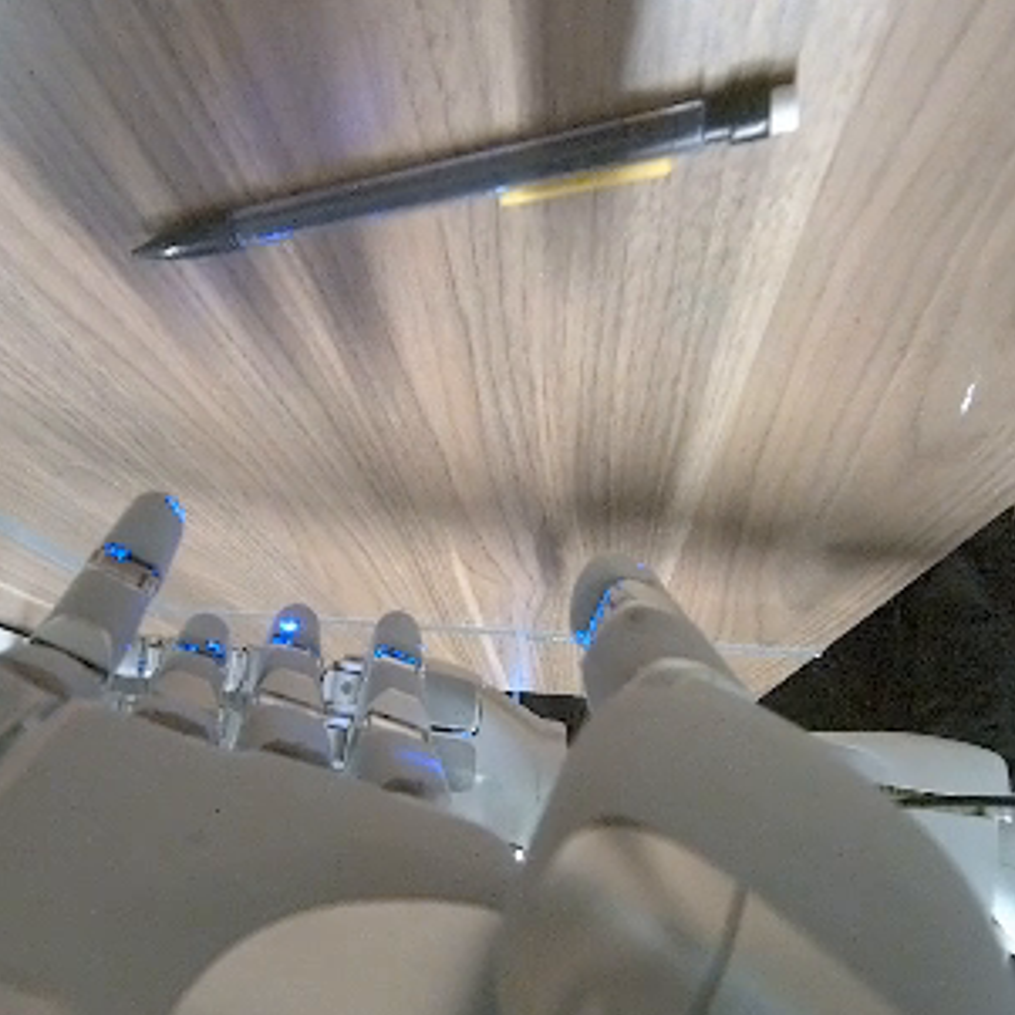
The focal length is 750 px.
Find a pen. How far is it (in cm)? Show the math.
Location: (473, 177)
Opposite edges: (179, 259), (797, 103)
Size in the image = sqrt((797 - 179)^2 + (259 - 103)^2) = 637 px
Real size: about 13.7 cm
Distance from the camera = focal length * real size / size in the image = 750 * 13.7 / 637 = 16.1 cm
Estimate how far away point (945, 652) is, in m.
0.874
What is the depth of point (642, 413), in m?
0.233
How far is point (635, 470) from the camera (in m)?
0.270
